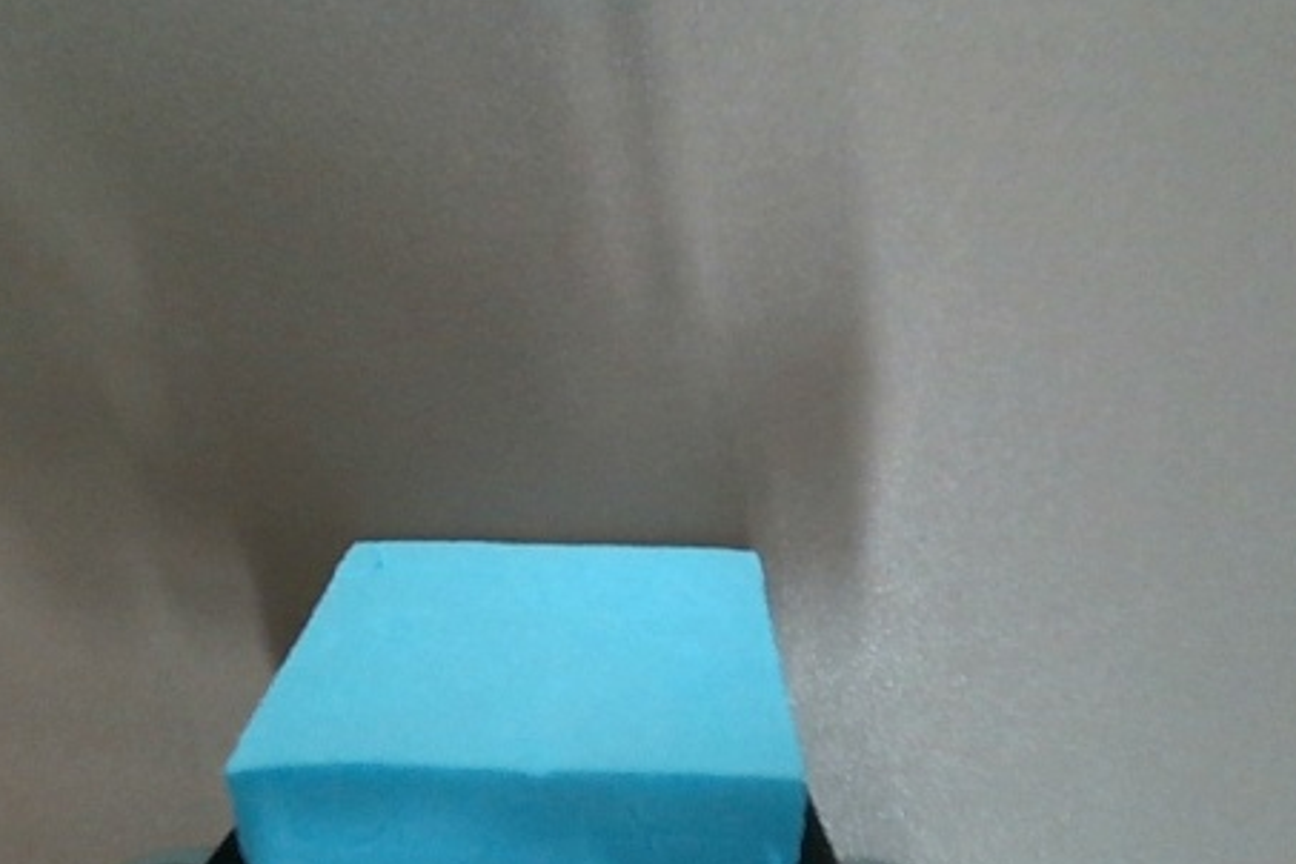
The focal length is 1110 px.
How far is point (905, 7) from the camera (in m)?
0.149
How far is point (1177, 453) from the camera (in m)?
0.164
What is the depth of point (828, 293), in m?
0.158
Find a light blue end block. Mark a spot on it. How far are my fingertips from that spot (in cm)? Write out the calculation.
Where the fingertips would meet: at (545, 832), depth ≈ 16.4 cm
Light blue end block: at (513, 773), depth ≈ 10.9 cm
Ahead = object depth - fingertip depth = 10.9 - 16.4 = -5.5 cm
Right of the fingertips ≈ 0.0 cm
Down from the fingertips ≈ -2.7 cm
Distance = sqrt(ahead^2 + right^2 + down^2) = sqrt((-5.5)^2 + 0.0^2 + (-2.7)^2) = 6.1 cm
